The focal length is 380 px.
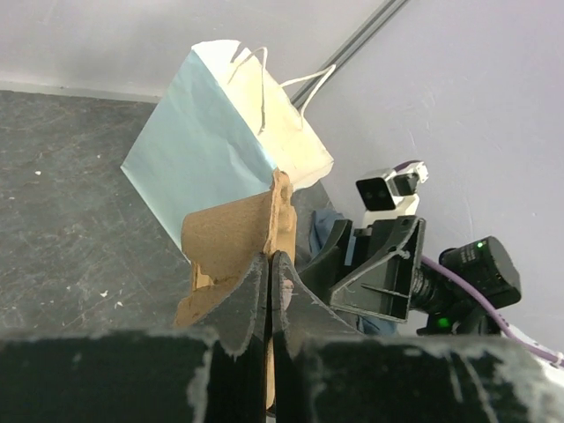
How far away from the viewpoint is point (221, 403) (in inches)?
1.67

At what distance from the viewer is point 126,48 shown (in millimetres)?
647

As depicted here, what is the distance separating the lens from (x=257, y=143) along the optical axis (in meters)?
0.461

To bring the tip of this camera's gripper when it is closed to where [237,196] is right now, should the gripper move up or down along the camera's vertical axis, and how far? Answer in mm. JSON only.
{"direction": "up", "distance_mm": 39}

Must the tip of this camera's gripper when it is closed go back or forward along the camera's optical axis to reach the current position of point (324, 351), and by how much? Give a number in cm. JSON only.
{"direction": "back", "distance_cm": 11.6}

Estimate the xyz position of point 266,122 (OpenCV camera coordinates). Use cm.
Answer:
(-2.3, -13.1, 56.0)

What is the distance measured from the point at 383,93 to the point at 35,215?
0.747m

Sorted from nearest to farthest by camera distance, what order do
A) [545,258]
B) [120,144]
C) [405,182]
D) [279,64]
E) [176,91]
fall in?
[405,182] < [176,91] < [120,144] < [545,258] < [279,64]

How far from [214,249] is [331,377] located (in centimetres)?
14.0

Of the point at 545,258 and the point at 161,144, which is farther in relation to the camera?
the point at 545,258

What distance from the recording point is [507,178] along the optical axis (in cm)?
75.2

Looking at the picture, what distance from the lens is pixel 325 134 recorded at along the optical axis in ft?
3.332

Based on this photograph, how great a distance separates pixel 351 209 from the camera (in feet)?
3.249

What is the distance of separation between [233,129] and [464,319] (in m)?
0.346

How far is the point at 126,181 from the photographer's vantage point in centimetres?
63.1

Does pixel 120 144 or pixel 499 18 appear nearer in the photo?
pixel 120 144

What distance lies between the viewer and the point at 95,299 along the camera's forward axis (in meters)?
0.514

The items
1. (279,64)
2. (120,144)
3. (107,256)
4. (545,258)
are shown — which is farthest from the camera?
(279,64)

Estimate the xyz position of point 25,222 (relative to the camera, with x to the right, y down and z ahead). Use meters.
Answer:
(-0.345, 0.015, 0.503)

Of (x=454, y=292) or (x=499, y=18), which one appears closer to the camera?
(x=454, y=292)

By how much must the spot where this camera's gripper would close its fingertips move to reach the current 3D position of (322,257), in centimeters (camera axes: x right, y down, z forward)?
(4.6, 2.9, 24.6)

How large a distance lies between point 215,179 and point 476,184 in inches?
21.95

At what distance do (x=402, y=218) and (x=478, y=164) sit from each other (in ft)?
1.677

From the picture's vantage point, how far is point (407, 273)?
0.352 metres

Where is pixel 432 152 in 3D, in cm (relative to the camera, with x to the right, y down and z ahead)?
(32.9, -12.9, 84.1)

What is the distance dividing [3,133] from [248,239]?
0.563 meters

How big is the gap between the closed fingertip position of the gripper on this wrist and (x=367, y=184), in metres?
0.294
